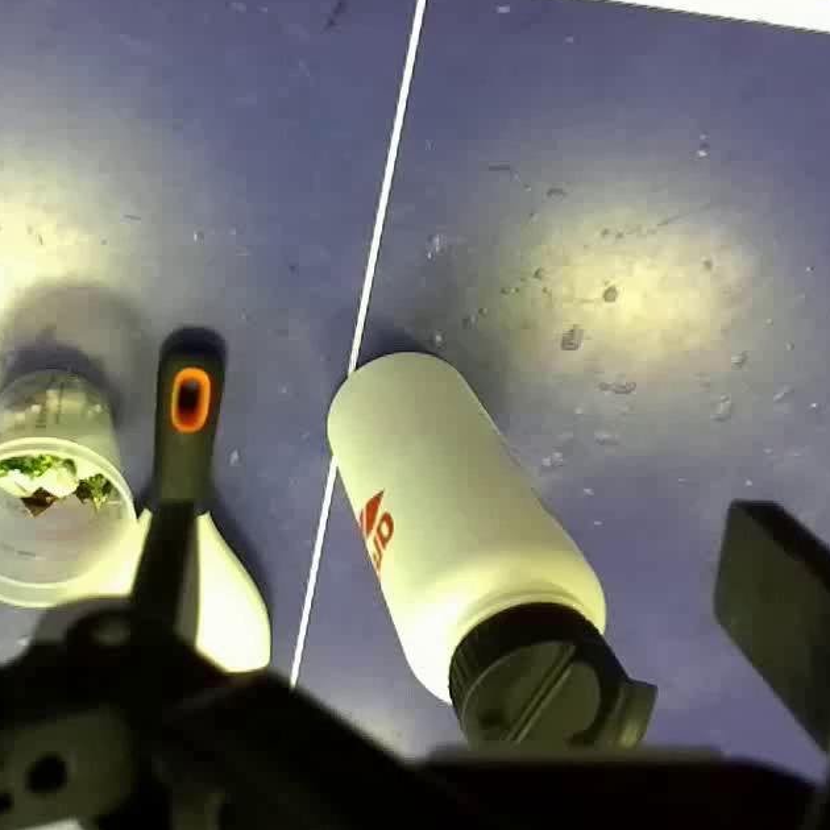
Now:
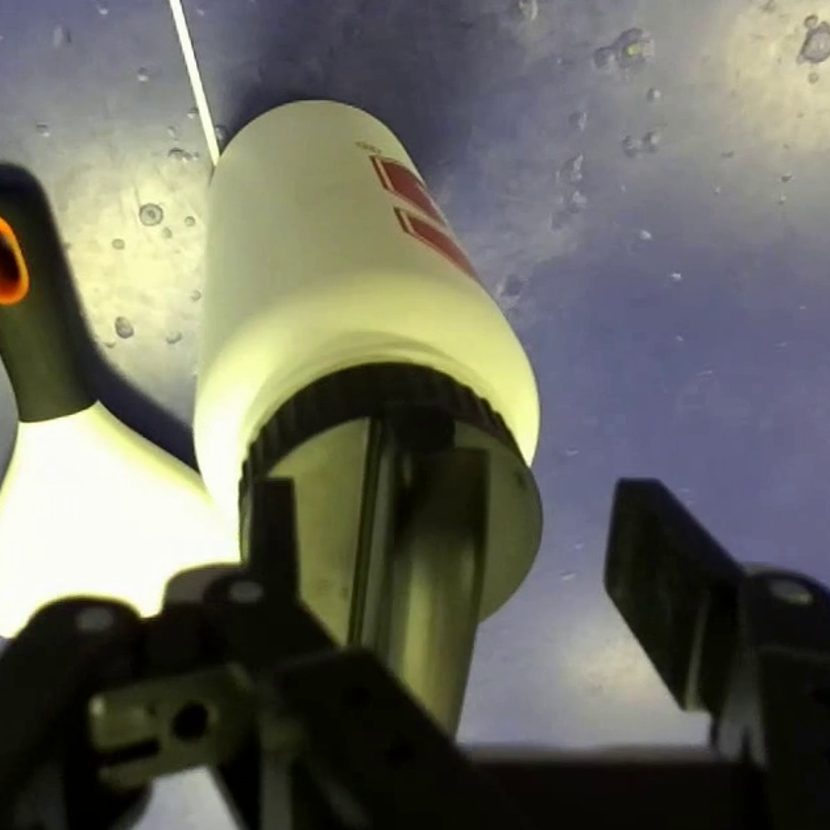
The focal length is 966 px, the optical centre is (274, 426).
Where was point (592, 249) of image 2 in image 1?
[556, 492]
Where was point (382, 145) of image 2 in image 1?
[487, 415]
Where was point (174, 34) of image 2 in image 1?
[360, 287]
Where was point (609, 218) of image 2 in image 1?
[573, 475]
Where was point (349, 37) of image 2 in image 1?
[465, 323]
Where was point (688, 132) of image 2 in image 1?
[637, 438]
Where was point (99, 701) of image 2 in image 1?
on the gripper
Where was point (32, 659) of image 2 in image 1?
on the gripper
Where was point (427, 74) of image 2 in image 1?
[502, 359]
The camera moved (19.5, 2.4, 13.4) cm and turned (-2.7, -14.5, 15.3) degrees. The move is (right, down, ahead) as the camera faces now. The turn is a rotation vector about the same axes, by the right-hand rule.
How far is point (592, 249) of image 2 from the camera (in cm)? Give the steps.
Same point in image 1: (556, 492)
Lens distortion: small
Corrected for the turn = (556, 492) rotated by (2.7, 14.5, -15.3) degrees = (848, 331)
Disparity in x = 848 - 592 = 256 px
Pixels from centre = 848 - 274 = 574 px
Depth = (focal length * move right - pixels from centre * move ahead) / disparity = (966 * 19.5 - 574 * 13.4) / 256 = (18837 - 7691.6) / 256 = 11145.4 / 256 = 43.5 cm
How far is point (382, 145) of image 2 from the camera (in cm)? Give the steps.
Same point in image 1: (487, 415)
Lens distortion: small
Corrected for the turn = (487, 415) rotated by (2.7, 14.5, -15.3) degrees = (744, 271)
Disparity in x = 744 - 382 = 362 px
Pixels from centre = 744 - 274 = 470 px
Depth = (focal length * move right - pixels from centre * move ahead) / disparity = (966 * 19.5 - 470 * 13.4) / 362 = (18837 - 6298) / 362 = 12539 / 362 = 34.6 cm
